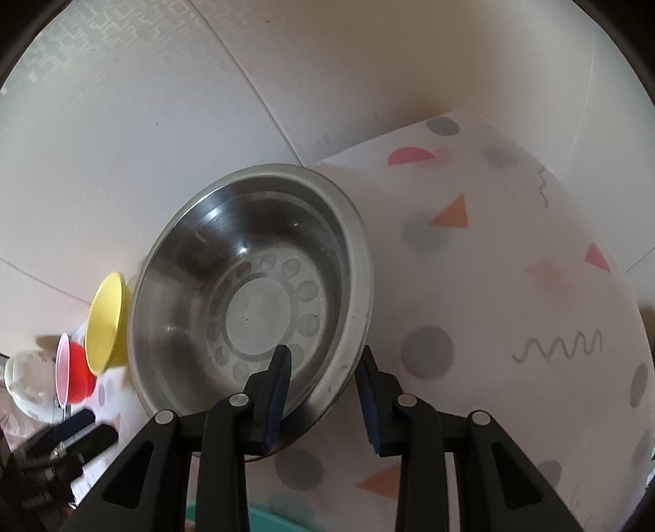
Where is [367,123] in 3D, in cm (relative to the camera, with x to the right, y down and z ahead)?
(4.9, -18.0, 24.0)

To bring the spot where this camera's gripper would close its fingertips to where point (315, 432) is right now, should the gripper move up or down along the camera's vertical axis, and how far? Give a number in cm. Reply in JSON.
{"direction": "down", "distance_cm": 4.4}

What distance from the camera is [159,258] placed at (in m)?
0.150

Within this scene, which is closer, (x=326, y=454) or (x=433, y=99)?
(x=326, y=454)

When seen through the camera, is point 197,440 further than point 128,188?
No

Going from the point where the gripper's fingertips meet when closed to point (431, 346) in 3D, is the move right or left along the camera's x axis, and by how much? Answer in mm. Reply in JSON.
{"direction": "right", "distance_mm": 54}

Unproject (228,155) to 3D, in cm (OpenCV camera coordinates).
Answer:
(-10.2, -13.7, 23.2)

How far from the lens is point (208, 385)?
0.448 ft

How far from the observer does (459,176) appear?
16.3 centimetres

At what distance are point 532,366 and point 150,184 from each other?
36.3 centimetres

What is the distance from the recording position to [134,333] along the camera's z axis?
0.428 ft

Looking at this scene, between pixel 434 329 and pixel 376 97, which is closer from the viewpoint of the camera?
pixel 434 329

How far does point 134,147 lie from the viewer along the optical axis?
17.6cm

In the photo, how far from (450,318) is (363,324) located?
0.201 feet

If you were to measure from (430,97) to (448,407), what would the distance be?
0.304 m

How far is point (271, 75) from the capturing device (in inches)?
6.77

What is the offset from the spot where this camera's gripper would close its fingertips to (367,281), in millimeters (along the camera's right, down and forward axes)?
(16, -37, -33)

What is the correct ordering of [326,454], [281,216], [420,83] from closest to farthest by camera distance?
[326,454]
[281,216]
[420,83]

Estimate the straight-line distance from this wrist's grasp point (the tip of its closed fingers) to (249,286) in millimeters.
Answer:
71

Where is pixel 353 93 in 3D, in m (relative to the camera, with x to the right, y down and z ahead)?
(0.032, -0.197, 0.206)

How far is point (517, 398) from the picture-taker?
0.086m

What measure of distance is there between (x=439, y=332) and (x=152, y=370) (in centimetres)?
17.0

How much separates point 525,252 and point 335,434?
15.7 centimetres

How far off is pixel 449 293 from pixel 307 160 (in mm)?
220

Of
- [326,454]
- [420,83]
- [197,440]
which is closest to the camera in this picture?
[197,440]

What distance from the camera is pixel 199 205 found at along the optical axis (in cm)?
14.7

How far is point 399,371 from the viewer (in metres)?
0.119
